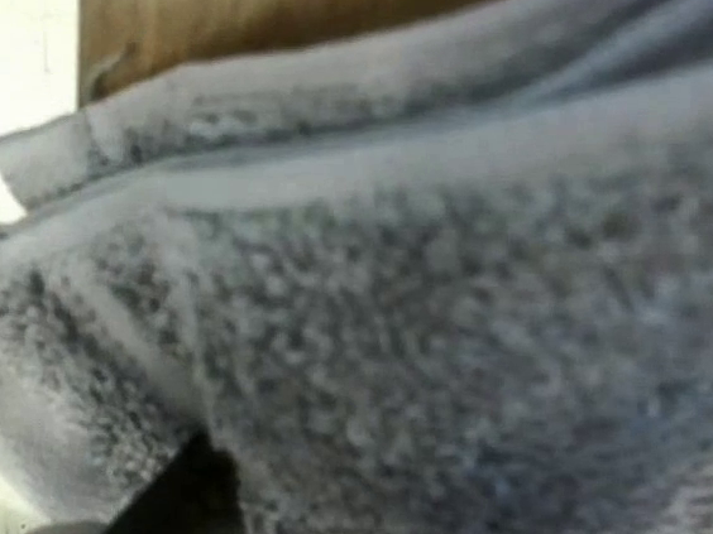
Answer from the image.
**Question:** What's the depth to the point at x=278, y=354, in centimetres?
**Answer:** Looks like 12.5 centimetres.

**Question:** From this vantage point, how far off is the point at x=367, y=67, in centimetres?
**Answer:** About 10.8 centimetres.

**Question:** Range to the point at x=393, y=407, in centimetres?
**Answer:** 12.5 centimetres.

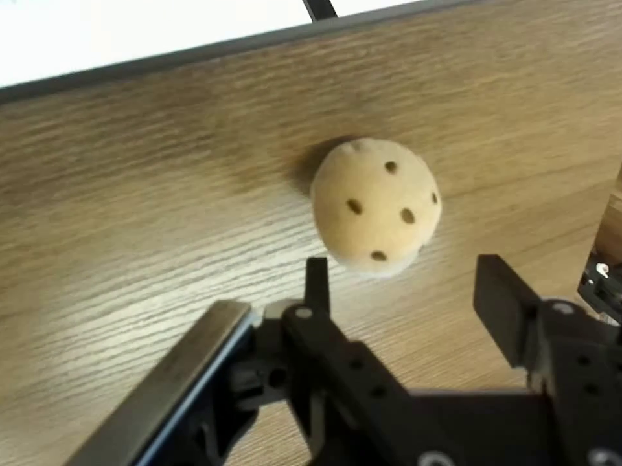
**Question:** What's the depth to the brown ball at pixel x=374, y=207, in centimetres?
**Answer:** Looks like 15.0 centimetres.

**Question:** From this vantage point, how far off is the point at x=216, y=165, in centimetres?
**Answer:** About 15.9 centimetres.

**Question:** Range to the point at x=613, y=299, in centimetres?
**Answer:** 112.8 centimetres.

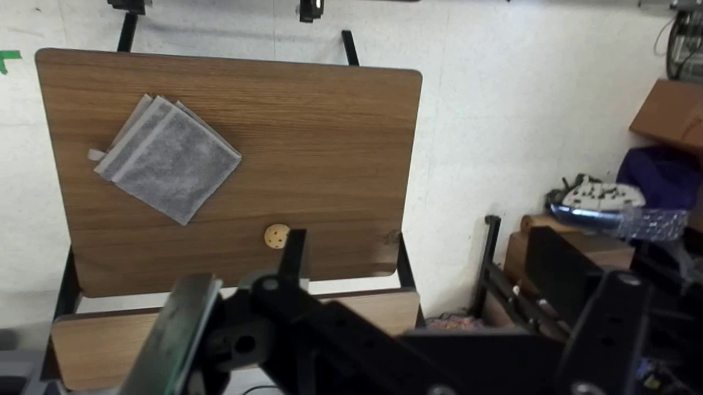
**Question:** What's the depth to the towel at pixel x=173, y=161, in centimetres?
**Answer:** Looks like 67.9 centimetres.

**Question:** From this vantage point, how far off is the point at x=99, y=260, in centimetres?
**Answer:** About 73.7 centimetres.

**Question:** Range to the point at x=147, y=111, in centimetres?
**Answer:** 65.3 centimetres.

